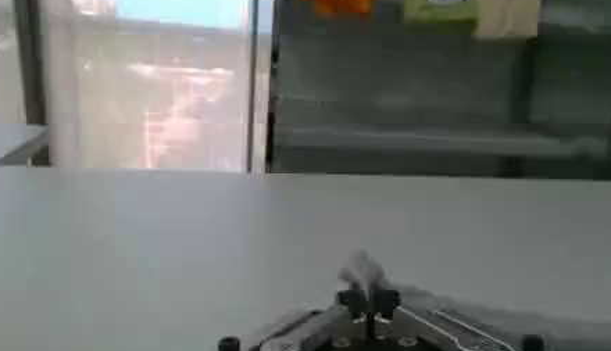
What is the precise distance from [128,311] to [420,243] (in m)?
0.253

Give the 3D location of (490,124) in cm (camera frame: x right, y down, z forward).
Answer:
(60.3, -16.7, 145.0)

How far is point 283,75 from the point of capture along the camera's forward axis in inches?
57.24

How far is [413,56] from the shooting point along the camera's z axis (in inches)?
59.17

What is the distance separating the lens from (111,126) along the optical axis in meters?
1.637

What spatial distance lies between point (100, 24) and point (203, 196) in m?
1.289

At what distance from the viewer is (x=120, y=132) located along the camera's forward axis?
5.399ft

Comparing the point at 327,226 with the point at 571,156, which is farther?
the point at 571,156

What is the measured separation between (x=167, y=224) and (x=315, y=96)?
1.122 metres

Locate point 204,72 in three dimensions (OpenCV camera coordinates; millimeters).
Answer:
(-341, -350, 1603)

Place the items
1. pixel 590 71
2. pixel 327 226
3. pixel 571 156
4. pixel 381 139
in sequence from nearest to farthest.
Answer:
1. pixel 327 226
2. pixel 381 139
3. pixel 571 156
4. pixel 590 71

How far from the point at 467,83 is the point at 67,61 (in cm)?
134.1

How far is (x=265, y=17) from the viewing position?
149.8cm

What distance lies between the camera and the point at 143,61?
1.582 meters

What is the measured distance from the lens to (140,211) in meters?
0.443

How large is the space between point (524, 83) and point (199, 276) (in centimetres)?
153.4

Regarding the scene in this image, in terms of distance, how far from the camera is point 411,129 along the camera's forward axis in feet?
4.054

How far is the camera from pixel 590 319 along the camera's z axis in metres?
0.314

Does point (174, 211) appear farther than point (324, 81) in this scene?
No

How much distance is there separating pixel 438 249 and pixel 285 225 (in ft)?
0.471

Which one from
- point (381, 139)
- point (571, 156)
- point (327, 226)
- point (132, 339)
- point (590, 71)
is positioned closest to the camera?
point (132, 339)

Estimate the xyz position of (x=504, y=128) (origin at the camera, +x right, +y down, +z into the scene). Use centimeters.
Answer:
(62.8, -14.8, 140.3)
